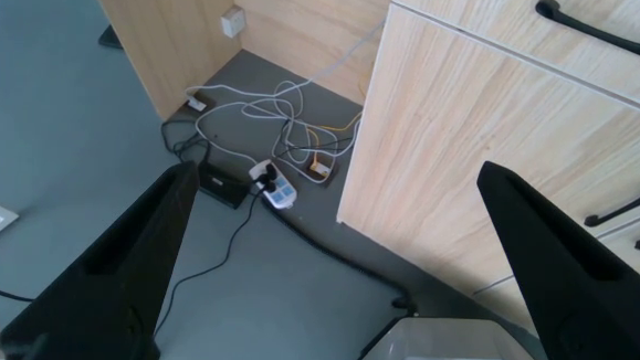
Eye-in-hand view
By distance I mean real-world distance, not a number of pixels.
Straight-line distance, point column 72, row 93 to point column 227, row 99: 0.507 m.
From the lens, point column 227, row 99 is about 1.208 m away.
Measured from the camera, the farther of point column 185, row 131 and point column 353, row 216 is point column 185, row 131.
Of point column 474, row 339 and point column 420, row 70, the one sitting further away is point column 474, row 339.
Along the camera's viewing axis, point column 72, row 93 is 1.196 m out.
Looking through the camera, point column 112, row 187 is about 1.056 m away.
